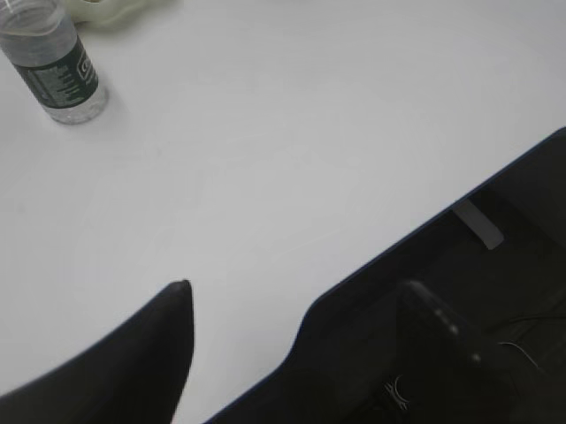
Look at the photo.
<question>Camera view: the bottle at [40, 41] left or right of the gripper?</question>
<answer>left</answer>
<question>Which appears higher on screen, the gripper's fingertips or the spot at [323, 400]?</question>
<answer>the gripper's fingertips</answer>
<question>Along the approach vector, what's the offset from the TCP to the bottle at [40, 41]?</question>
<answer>0.261m</answer>
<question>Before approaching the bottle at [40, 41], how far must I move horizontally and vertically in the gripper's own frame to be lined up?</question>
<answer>0.194m left, then 0.063m up</answer>
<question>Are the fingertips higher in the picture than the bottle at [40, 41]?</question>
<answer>no</answer>
